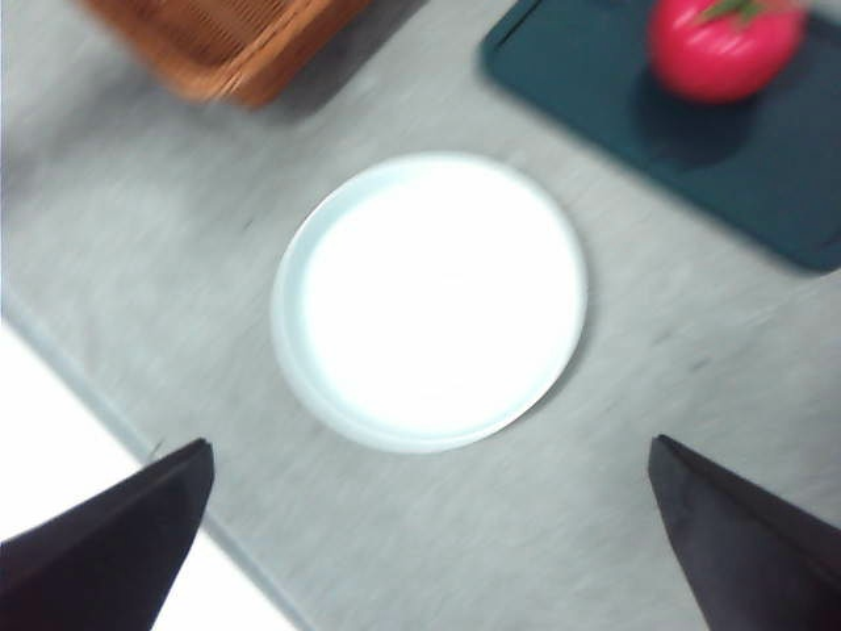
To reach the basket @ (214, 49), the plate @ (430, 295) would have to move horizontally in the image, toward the left.
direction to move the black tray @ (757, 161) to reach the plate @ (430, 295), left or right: left
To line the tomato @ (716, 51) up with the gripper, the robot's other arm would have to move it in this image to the left.
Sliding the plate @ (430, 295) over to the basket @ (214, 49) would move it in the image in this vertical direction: up.
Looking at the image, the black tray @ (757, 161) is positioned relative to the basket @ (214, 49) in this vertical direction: down.
